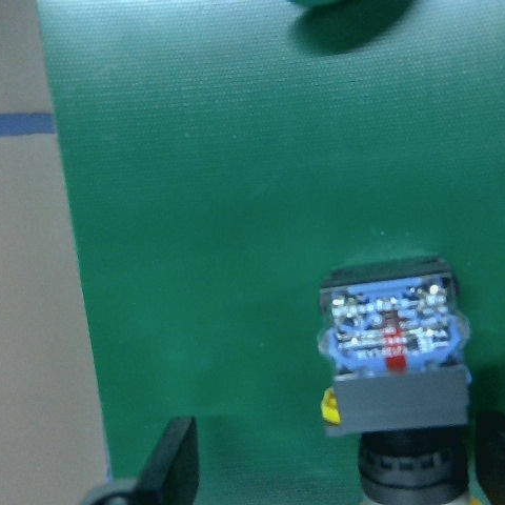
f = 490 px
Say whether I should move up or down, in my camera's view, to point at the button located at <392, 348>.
It's up.
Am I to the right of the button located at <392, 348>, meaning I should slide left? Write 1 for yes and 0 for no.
0
